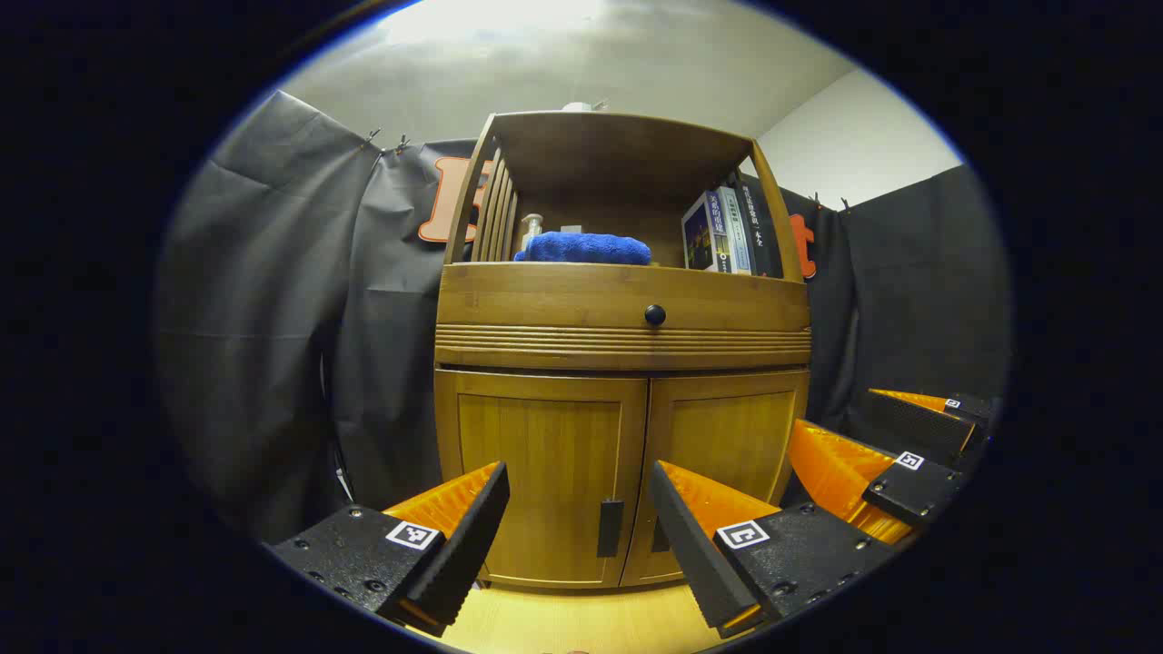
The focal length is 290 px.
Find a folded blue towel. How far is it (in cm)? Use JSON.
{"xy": [586, 247], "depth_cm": 37.6}
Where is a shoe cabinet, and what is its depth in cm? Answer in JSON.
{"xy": [623, 349], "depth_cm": 33.3}
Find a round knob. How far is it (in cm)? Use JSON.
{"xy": [655, 314], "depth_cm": 32.7}
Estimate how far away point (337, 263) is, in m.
0.506
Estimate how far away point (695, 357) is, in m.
0.335
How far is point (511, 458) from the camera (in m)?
0.322
